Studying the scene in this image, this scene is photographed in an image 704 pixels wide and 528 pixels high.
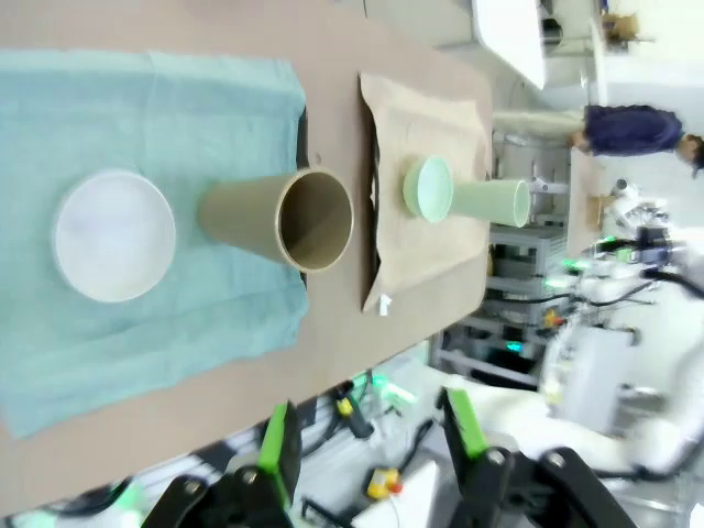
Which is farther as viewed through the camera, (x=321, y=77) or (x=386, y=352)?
(x=386, y=352)

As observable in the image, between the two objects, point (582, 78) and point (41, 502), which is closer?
point (41, 502)

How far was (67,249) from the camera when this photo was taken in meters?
0.300

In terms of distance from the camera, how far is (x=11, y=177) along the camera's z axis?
0.828 feet

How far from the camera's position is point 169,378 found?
42.8 centimetres

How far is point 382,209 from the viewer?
2.103 feet

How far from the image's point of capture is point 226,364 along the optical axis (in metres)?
0.513

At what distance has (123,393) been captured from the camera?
1.283 ft

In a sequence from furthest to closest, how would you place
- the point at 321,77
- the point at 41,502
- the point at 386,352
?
the point at 386,352 > the point at 321,77 > the point at 41,502

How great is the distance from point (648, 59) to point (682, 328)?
8.022ft

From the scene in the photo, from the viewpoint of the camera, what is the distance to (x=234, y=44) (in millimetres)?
422

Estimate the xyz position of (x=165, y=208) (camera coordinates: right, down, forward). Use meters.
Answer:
(-0.175, -0.062, 0.359)

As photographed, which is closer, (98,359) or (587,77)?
(98,359)

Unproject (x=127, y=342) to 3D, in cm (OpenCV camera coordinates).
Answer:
(-22.8, 7.3, 37.1)

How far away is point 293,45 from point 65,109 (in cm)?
33.2

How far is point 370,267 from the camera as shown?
0.695 metres

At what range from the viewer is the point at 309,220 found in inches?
14.80

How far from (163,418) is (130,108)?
0.362 meters

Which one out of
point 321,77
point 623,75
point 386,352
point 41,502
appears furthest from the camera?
point 623,75

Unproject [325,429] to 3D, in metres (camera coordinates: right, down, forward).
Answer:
(-0.049, 0.381, 0.918)

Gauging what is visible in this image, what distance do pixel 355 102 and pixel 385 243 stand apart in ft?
0.796

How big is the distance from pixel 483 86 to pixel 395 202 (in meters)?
0.522

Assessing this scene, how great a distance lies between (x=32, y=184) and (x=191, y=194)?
0.177 m
